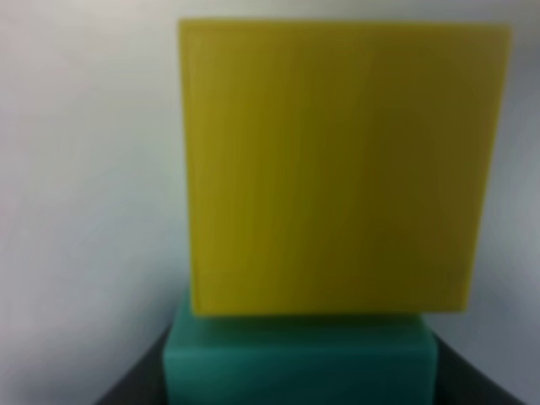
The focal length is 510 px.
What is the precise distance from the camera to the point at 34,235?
10.4 cm

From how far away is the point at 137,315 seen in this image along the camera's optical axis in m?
0.113

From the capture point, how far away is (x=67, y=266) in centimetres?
10.7

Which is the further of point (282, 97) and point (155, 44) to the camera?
point (155, 44)

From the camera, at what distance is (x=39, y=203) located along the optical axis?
0.336ft

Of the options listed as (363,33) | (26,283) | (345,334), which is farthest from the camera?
(26,283)

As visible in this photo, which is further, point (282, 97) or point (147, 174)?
point (147, 174)

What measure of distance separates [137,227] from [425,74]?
2.55 inches

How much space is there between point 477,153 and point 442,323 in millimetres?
59

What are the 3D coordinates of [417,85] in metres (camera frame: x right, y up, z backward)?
(0.019, 0.015, -0.067)

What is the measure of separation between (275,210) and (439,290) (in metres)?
0.029

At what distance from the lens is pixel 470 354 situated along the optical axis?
0.107 meters

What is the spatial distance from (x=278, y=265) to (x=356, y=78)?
29 millimetres

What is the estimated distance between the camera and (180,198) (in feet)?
0.342

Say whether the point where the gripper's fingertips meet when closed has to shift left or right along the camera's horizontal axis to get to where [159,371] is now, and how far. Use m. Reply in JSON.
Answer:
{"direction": "left", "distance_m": 0.022}

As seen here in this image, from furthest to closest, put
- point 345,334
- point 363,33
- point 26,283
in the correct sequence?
point 26,283
point 345,334
point 363,33

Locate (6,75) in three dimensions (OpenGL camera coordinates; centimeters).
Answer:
(-4.8, 2.3, -9.4)

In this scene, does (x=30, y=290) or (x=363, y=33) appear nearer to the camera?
(x=363, y=33)

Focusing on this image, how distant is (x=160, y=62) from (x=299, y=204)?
4.2 centimetres

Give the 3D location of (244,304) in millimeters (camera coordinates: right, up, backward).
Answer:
(-4, -15, -78)

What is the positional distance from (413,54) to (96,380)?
0.258 ft

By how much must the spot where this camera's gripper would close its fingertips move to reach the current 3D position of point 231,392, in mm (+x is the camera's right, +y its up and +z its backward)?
(-9, -1, 36)

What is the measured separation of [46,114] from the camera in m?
0.097

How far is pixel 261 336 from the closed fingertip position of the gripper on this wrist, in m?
0.037

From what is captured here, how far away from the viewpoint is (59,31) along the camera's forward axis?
92 mm

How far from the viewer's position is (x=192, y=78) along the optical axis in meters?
0.066
